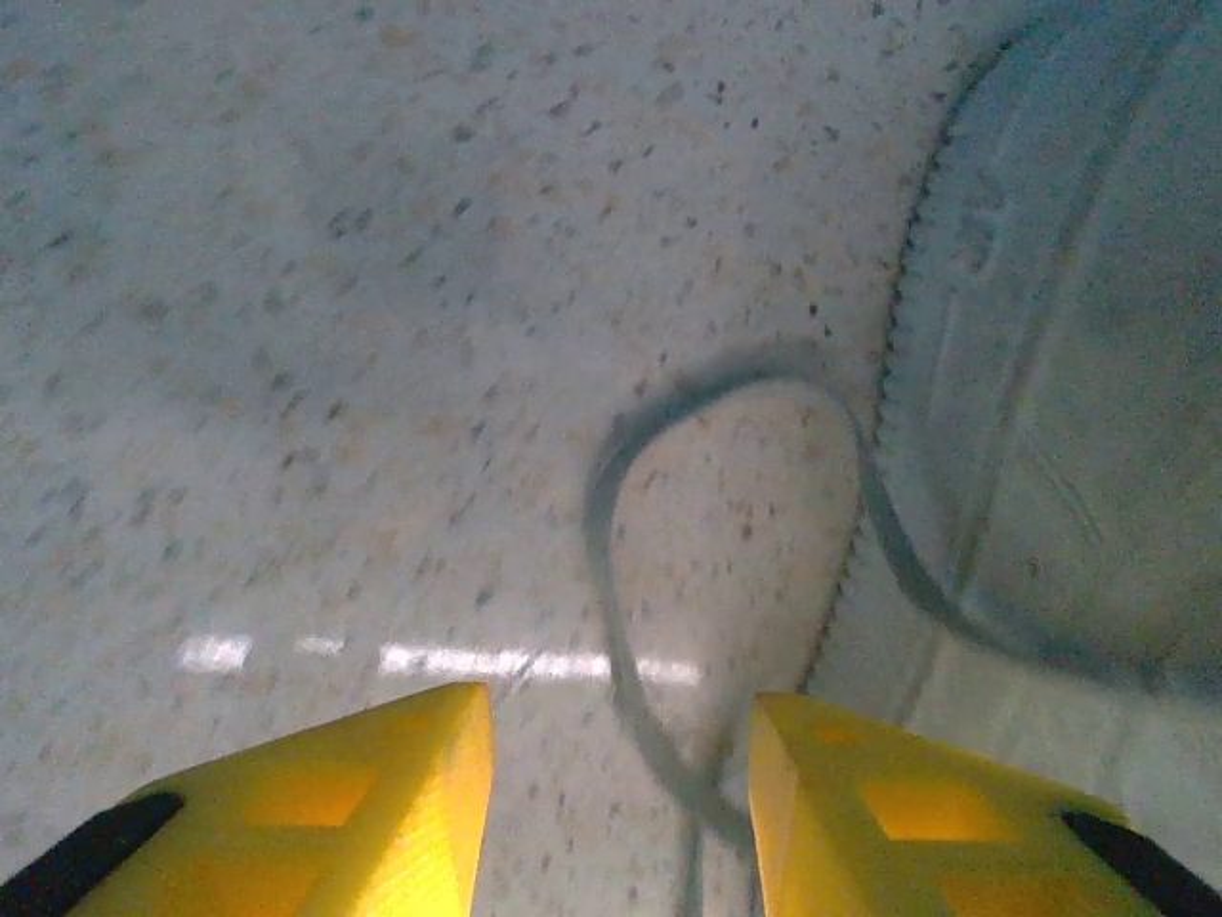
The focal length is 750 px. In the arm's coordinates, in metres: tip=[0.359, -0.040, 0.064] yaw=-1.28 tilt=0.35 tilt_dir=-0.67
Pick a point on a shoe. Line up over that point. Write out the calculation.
Shoe: at (1089, 383)
Going straight down, the gripper lands at: (543, 563)
Gap right in the picture ≈ 0.068 m
Gap up in the picture ≈ 0.040 m
Picture right, in the arm's axes = (cos(yaw), sin(yaw)) = (cos(-1.28), sin(-1.28)) = (0.287, -0.958)
Picture up, in the arm's axes = (-sin(yaw), cos(yaw)) = (0.958, 0.287)
Move = gap right * picture right + gap up * picture up = 0.068 * (0.287, -0.958) + 0.040 * (0.958, 0.287) = (0.058, -0.054) m
Goal = tip + move = (0.359, -0.040) + (0.058, -0.054) = (0.417, -0.094) m
Distance to move = sqrt(0.058^2 + (-0.054)^2) = 0.079 m
Lined up before moving (within 0.02 m)? 0.079 >= 0.02, so no
